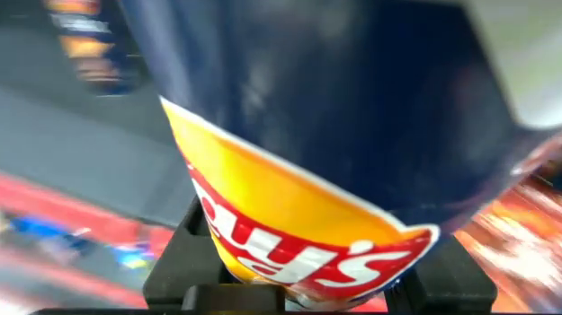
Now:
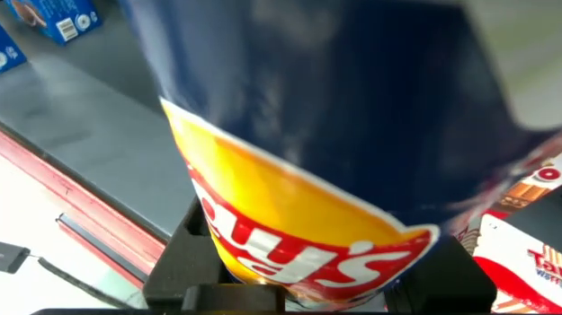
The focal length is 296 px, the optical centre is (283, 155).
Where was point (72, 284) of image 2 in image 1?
out of view
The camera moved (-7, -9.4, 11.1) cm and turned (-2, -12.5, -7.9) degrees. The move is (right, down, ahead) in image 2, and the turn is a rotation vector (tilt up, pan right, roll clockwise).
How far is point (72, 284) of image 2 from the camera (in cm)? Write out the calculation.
Match in image 1: out of view, so can't triangulate
Depth ≈ 99.8 cm
